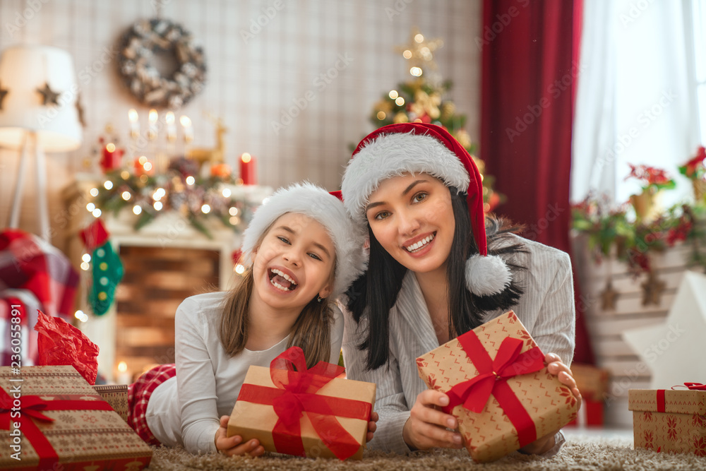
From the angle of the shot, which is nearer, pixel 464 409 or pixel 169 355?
pixel 464 409

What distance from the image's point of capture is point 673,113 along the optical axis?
3.41 m

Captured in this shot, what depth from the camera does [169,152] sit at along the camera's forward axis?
14.8 feet

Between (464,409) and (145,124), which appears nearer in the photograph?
(464,409)

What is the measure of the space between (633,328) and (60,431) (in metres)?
3.16

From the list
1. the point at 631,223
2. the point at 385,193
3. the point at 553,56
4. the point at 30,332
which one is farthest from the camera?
the point at 553,56

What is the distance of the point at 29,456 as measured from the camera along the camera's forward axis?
39.8 inches

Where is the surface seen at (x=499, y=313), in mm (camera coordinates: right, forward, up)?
(354, 1525, -189)

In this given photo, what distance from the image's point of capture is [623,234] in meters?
3.45

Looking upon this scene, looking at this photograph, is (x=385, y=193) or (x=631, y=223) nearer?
(x=385, y=193)

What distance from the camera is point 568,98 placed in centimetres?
411

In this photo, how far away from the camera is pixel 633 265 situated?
11.1 feet

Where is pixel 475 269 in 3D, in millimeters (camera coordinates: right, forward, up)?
(289, 1493, -80)

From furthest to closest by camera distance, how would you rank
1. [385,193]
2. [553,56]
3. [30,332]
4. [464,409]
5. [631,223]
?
1. [553,56]
2. [631,223]
3. [30,332]
4. [385,193]
5. [464,409]

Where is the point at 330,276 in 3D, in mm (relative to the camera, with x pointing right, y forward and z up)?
(-55, 1565, -101)

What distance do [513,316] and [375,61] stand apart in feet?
13.8

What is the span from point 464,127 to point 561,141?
1.13 metres

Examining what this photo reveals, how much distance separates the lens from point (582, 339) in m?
3.80

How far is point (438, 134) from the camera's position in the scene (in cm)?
157

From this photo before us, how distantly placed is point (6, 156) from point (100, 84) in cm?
79

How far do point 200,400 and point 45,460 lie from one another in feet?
1.42

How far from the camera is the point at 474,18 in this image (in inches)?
212

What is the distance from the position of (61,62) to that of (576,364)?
139 inches
